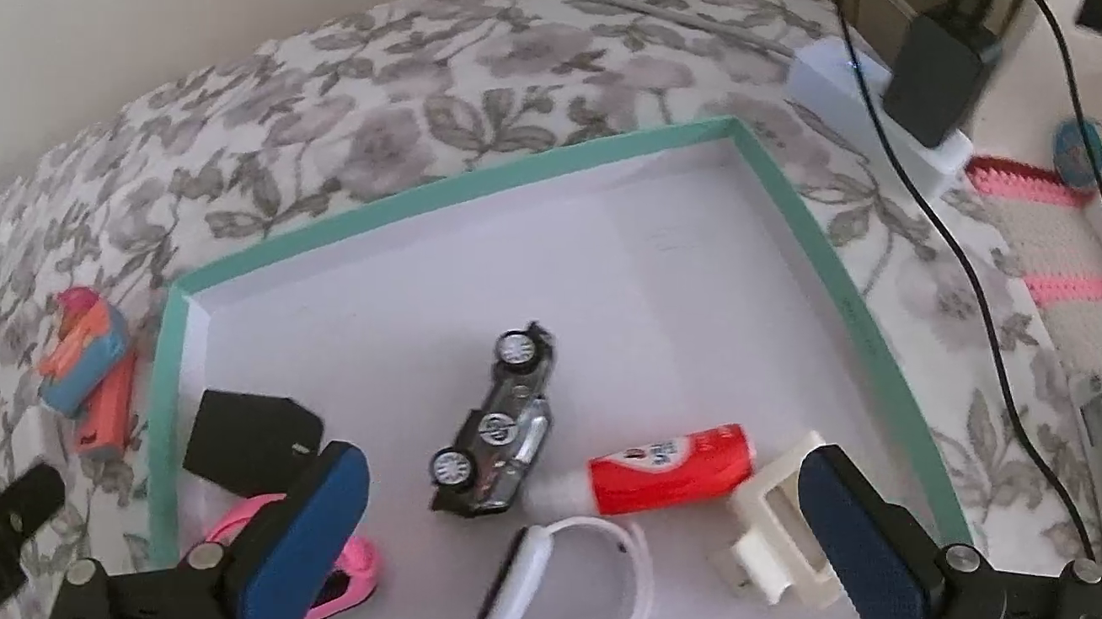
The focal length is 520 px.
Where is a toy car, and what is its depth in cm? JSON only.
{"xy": [478, 474], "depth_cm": 15.0}
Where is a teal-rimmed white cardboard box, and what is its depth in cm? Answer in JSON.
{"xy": [880, 379], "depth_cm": 16.9}
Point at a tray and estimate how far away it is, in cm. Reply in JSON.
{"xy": [684, 280], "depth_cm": 21.4}
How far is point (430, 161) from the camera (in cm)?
26.6
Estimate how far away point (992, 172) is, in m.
0.250
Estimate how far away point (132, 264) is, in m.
0.250
